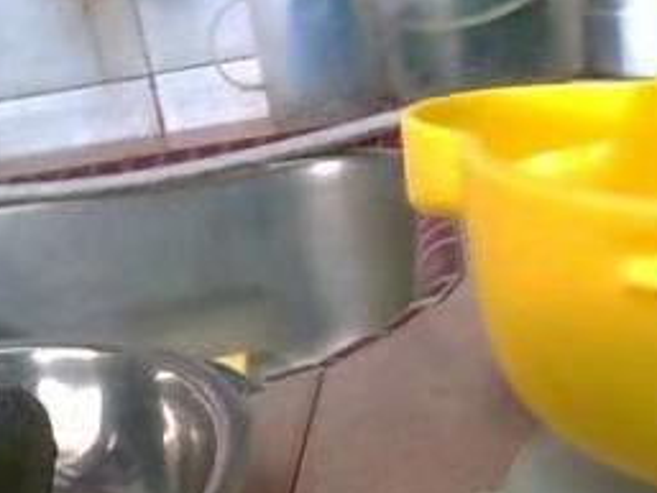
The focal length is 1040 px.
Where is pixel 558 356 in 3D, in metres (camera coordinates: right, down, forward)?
(0.032, 0.016, 0.143)

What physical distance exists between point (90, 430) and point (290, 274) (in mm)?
373

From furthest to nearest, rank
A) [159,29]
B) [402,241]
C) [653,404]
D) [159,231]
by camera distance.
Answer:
[159,29] > [159,231] > [402,241] > [653,404]

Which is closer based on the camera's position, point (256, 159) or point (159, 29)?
point (256, 159)

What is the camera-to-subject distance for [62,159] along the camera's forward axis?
0.636 m

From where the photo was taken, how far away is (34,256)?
0.599 m

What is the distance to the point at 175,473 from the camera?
0.193 metres

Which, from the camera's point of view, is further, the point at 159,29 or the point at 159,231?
the point at 159,29

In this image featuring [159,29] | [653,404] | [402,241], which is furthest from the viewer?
[159,29]

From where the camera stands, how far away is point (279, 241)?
0.578m

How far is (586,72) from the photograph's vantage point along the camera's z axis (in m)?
0.546

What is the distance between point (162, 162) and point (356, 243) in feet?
0.411

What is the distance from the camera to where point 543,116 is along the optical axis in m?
0.212

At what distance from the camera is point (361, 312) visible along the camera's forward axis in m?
0.573

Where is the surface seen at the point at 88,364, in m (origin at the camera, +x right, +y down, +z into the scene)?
(-0.052, 0.026, 0.221)

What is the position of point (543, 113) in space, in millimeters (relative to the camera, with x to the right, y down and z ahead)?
(43, -26, 212)

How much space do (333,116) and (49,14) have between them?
19.8cm

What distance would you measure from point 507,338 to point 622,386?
0.087 feet

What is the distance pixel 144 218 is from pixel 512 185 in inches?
18.08

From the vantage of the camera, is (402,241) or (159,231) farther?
(159,231)

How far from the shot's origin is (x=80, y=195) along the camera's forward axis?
22.91 inches

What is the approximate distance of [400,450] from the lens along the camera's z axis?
220 millimetres

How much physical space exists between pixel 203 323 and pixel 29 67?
0.203 metres
